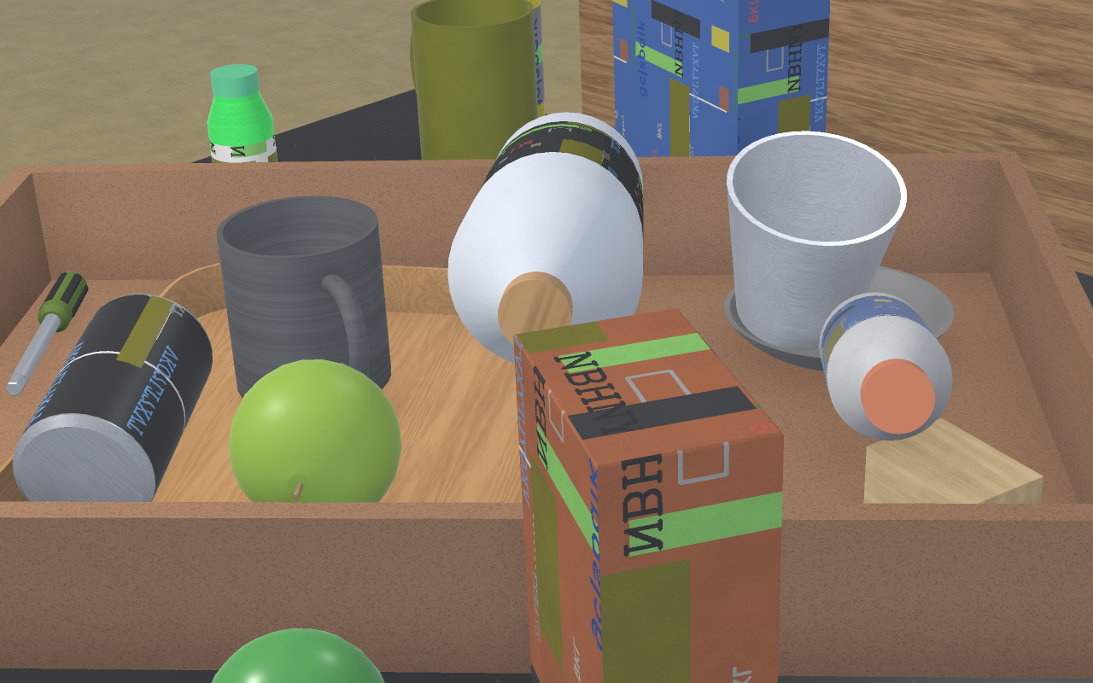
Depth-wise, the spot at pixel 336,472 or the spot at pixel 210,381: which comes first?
the spot at pixel 336,472
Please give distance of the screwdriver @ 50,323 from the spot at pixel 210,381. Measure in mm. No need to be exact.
~117 millimeters
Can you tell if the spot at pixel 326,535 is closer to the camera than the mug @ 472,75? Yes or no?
yes
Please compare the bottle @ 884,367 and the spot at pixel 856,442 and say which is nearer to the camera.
The bottle @ 884,367 is the nearer one.
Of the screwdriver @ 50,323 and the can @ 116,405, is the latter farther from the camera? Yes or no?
no
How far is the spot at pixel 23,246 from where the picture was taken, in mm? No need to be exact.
Depth: 1043 millimeters.
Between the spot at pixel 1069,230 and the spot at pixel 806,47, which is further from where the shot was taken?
The spot at pixel 1069,230 is the more distant one.
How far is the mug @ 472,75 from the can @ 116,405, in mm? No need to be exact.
Roughly 452 millimeters.
